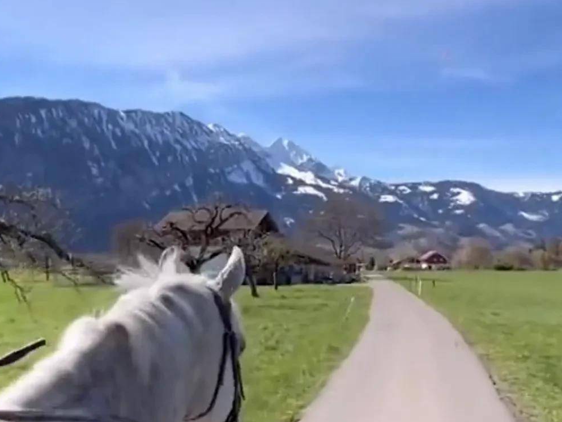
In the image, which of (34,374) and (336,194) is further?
(336,194)

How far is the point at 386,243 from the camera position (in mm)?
69457

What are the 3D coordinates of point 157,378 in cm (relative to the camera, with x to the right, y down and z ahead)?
(-48, 65, 301)

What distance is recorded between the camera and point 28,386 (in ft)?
8.43

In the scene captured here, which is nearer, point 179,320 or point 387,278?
point 179,320

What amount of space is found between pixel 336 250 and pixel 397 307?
22583 millimetres

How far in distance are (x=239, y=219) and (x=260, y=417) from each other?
21345 millimetres

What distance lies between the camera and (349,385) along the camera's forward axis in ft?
41.4

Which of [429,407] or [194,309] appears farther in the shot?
[429,407]

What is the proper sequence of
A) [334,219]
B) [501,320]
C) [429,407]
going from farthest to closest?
[334,219] > [501,320] > [429,407]

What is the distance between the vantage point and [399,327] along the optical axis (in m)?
23.2

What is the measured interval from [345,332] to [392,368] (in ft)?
25.4

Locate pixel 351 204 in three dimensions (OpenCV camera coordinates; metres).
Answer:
(5.35, -0.49, 58.08)

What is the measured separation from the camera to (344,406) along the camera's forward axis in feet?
35.6

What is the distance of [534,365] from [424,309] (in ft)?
55.4

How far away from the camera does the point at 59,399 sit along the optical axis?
259 cm

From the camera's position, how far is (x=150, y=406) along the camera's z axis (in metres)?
2.96

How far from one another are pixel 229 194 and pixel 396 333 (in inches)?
781

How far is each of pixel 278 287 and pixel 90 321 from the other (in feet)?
162

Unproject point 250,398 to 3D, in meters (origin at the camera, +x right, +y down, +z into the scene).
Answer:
(-0.45, 2.81, 11.61)

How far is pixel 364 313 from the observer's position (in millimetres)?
29600

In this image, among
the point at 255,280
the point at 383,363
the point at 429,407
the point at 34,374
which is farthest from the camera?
the point at 255,280

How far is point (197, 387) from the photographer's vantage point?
3.54m
